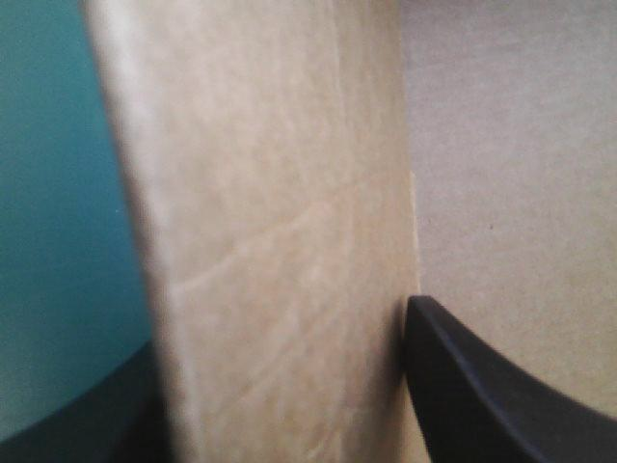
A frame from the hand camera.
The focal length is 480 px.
### whether point x=420, y=238 is farther from the viewer than point x=19, y=178
A) No
B) Yes
A)

### how about point x=463, y=226, is it farther than 220 mm from the camera
A) Yes
B) No
B)

### How far back from the lens is point x=518, y=387?
A) 26 mm
B) 45 mm
C) 77 mm
D) 15 mm
C)

### Point x=532, y=278 closer than 250 mm to the lens?
A) Yes
B) No
A)

### does the camera sit more than 120 mm from point x=459, y=217
A) No
B) Yes
B)

### Taking depth into account, what's the distance between point x=532, y=278 and point x=459, y=217?
A) 12 mm
B) 31 mm
C) 20 mm
D) 50 mm
B)

### Is point x=464, y=392 nearer than 38 mm to the camera or not?
A) Yes
B) No
B)

### how far is it point x=19, y=178 to point x=463, y=226
A) 142 mm
B) 60 mm
C) 219 mm
D) 92 mm
C)

